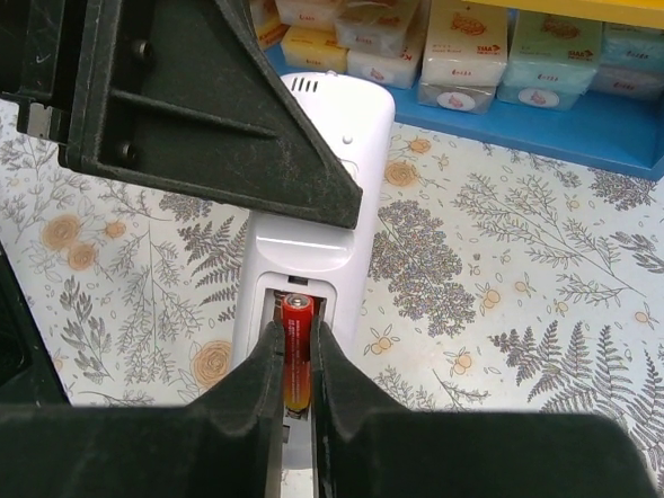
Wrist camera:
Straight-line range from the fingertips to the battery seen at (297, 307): 0.014 meters.
